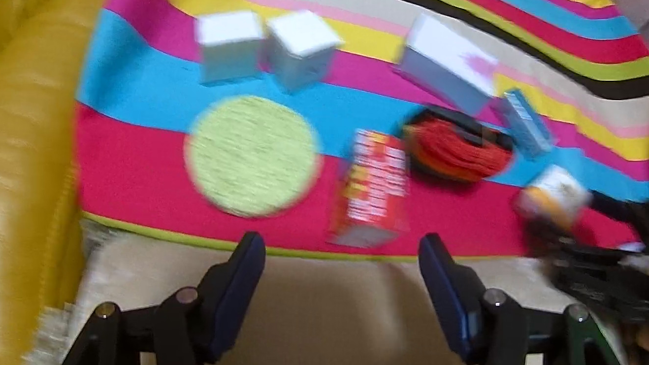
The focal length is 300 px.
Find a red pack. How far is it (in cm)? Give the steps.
Pixel: (376, 184)
Opposite edges: (365, 248), (381, 132)
Size in pixels = √((381 − 365)² + (248 − 132)²) = 117 px
Physical size ≈ 6.6 cm
Depth = focal length × physical size ÷ size in pixels = 300 × 6.6 ÷ 117 = 16.9 cm
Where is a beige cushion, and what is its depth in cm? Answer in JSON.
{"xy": [339, 342], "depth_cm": 14.9}
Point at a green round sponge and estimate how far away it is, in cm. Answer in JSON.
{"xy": [251, 154], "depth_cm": 17.3}
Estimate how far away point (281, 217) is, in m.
0.175
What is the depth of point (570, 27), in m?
0.471
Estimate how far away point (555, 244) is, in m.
0.175
